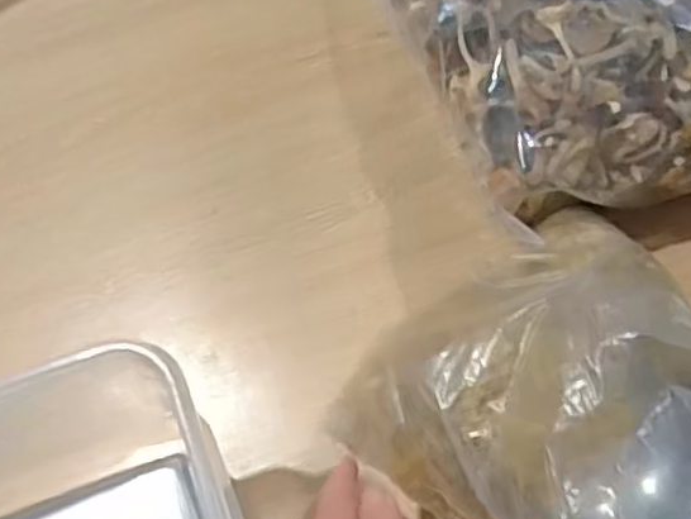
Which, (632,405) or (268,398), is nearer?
(632,405)

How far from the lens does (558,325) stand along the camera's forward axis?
1.456 feet

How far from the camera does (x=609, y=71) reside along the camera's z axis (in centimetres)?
50.5

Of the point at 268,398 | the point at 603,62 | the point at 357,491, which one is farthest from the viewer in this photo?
the point at 268,398

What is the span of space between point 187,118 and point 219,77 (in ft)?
0.139

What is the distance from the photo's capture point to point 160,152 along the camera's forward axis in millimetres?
664

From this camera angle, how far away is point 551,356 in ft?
1.434

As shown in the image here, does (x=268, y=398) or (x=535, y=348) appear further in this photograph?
(x=268, y=398)

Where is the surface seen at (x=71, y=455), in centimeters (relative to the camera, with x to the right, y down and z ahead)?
(-17.3, 12.8, 55.3)

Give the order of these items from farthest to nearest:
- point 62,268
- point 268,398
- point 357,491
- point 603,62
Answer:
point 62,268, point 268,398, point 603,62, point 357,491

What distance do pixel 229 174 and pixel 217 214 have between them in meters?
0.035

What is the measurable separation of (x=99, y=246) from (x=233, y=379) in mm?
146

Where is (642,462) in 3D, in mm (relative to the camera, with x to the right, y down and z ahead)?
(163, 112, 419)

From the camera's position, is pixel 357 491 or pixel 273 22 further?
pixel 273 22

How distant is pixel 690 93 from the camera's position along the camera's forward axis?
1.649 feet

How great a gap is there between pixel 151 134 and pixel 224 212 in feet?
0.301

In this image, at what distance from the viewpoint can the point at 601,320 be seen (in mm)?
442

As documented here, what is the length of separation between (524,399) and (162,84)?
411mm

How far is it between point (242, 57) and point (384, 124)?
13.7 cm

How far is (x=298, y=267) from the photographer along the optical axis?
605mm

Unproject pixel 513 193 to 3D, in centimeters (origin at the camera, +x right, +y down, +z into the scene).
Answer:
(10.7, -4.2, 51.0)

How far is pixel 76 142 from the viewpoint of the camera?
2.223 feet

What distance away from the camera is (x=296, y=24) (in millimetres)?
682
